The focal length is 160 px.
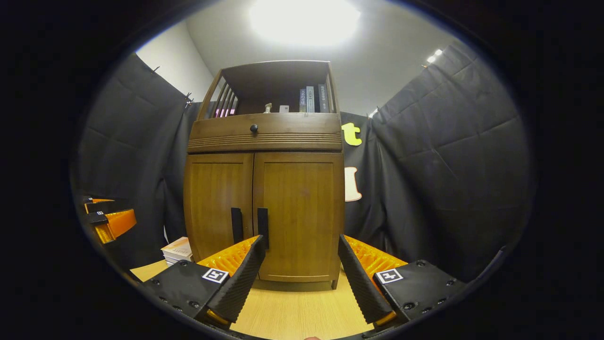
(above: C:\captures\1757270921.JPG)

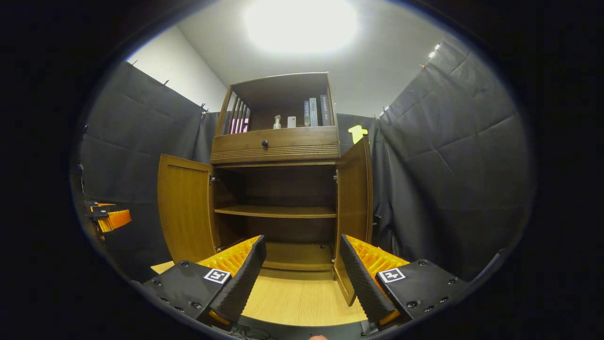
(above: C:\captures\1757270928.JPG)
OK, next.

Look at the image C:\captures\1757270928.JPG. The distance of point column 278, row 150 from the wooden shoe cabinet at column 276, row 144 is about 0.032 meters.
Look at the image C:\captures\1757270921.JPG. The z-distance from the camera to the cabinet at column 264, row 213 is 0.411 meters.
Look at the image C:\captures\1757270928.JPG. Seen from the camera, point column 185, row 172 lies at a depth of 0.447 meters.
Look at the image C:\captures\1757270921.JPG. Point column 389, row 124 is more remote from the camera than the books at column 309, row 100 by 0.454 meters.
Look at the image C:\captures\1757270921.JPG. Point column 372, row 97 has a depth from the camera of 1.537 meters.
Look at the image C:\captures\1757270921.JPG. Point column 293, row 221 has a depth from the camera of 0.435 meters.
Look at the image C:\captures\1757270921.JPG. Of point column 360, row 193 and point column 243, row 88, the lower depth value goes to point column 243, row 88.
